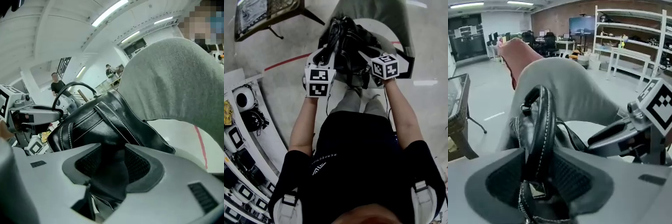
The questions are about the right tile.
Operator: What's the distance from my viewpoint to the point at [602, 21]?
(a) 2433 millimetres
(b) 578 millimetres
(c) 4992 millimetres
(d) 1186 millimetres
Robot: a
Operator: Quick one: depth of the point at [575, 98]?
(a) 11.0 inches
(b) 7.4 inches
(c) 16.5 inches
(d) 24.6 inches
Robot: c
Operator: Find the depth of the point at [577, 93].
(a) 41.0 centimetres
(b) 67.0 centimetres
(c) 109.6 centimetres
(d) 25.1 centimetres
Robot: a
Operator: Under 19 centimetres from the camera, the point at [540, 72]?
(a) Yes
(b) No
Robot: b
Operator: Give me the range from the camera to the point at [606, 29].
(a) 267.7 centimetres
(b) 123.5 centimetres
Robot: a
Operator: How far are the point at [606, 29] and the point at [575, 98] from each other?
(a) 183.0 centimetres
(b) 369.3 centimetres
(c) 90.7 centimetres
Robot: b
